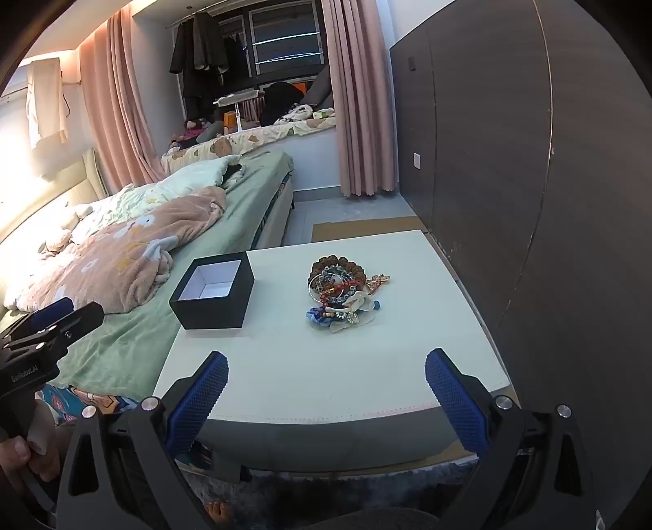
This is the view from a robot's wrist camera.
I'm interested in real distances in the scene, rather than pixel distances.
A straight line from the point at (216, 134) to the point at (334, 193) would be 1.399 metres long.
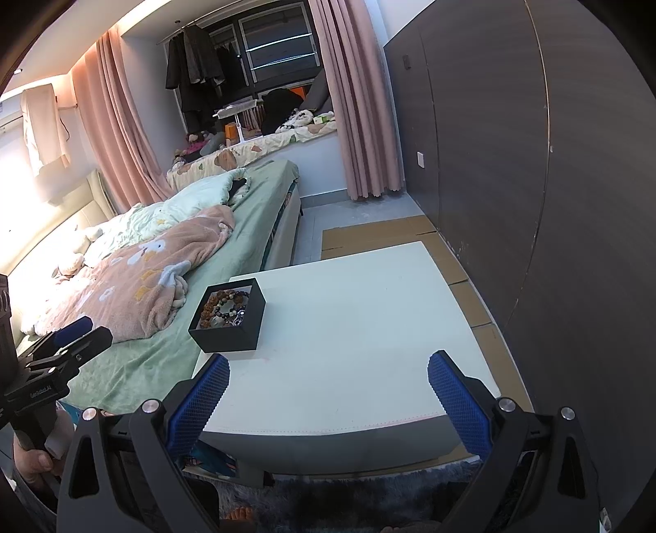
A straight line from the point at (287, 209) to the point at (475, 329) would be 1.125 metres long.
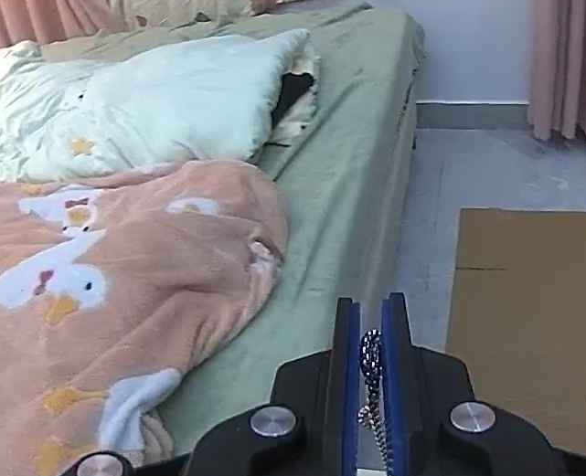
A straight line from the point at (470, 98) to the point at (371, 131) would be 0.917 metres long.
